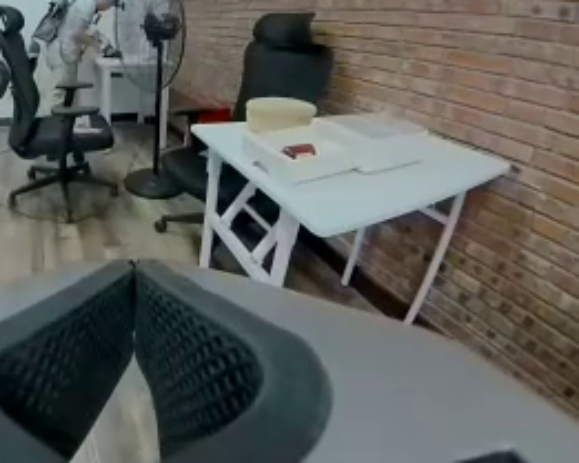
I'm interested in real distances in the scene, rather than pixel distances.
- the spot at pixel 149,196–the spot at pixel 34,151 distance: 0.76 metres
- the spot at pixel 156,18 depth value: 1.47 metres
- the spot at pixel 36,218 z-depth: 1.48 metres
